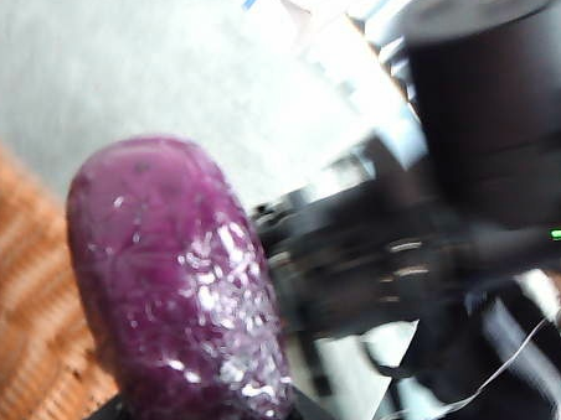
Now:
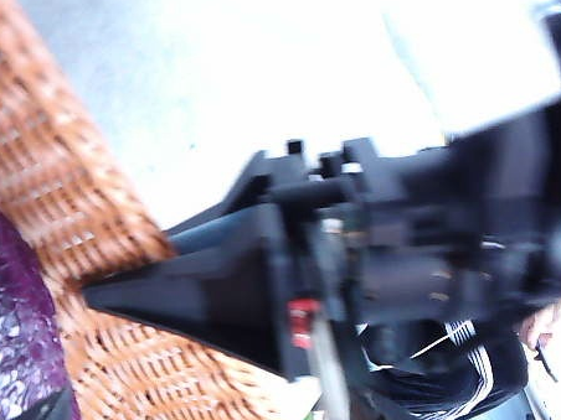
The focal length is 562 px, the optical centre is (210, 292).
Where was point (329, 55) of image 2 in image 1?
[303, 137]
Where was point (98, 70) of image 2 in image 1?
hidden
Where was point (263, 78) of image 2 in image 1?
[243, 172]
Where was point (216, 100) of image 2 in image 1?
hidden
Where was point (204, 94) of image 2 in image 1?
hidden
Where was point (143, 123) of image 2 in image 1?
hidden
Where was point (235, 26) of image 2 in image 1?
[208, 137]
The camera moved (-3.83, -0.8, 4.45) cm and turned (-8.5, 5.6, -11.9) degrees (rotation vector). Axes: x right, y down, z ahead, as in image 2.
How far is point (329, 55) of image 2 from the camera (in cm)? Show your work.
Match in image 1: (303, 137)
Lens distortion: small
Without the rotation = (303, 137) rotated by (8.5, -5.6, 11.9) degrees = (291, 64)
Shift in x = 291 - 329 = -38 px
Pixels from centre = 291 - 210 = 81 px
Depth = (focal length * move right - pixels from centre * move ahead) / shift = (562 * (-3.83) - 81 * 4.45) / (-38) = (-2152.46 - 360.45) / (-38) = -2512.91 / (-38) = 66.1 cm
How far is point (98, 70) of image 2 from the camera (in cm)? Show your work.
Match in image 1: hidden, so can't triangulate
Depth ~ 39.1 cm
